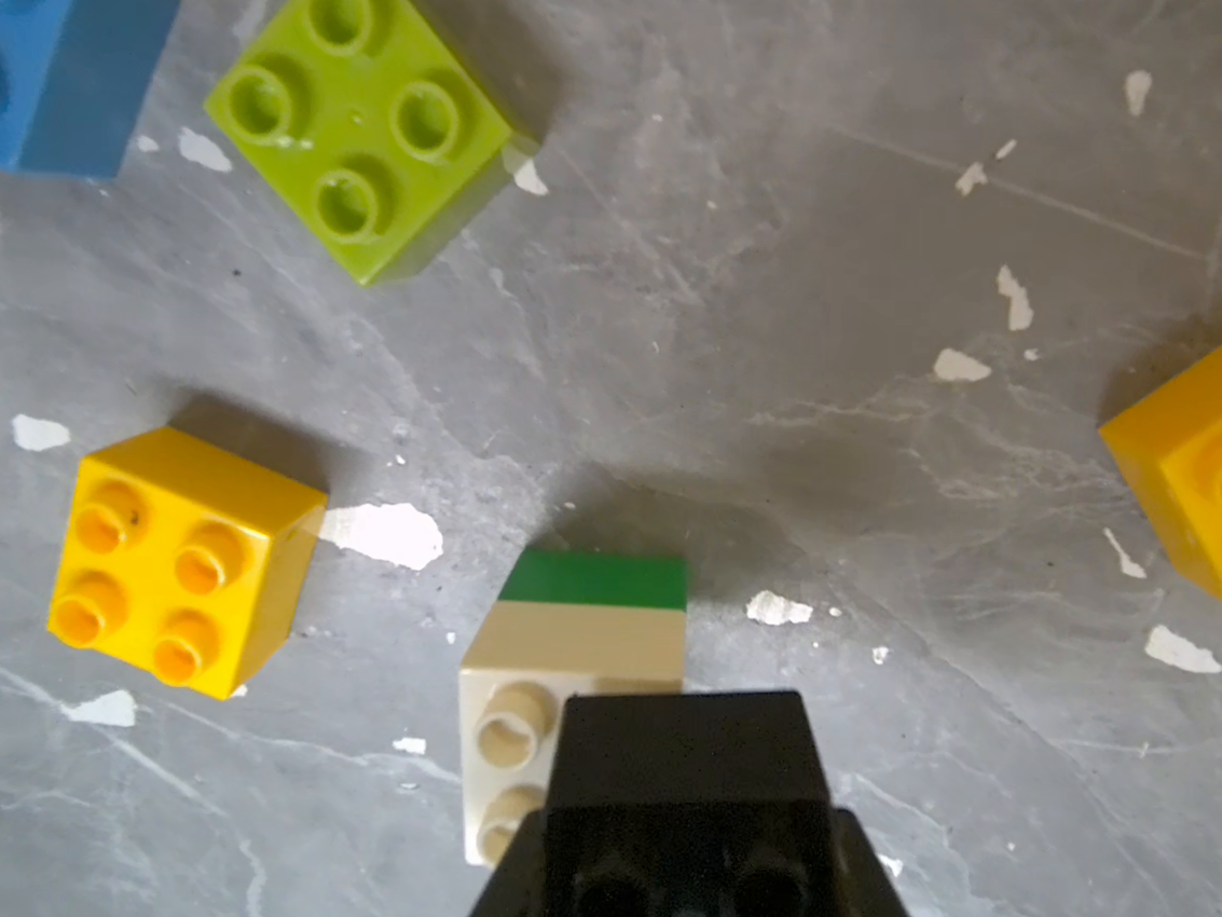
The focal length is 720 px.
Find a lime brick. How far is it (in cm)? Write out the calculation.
Position in the image: (362, 119)
Endpoints: (279, 194), (447, 46)
Size in the image = √((447 − 279)² + (194 − 46)²) = 224 px
True size ≈ 3.1 cm
Depth = focal length × true size / size in the image = 720 × 3.1 / 224 = 10.0 cm
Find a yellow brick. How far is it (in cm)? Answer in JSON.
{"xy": [190, 536], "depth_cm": 11.7}
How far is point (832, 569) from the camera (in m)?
0.141
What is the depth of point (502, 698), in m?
0.102
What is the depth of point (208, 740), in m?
0.151
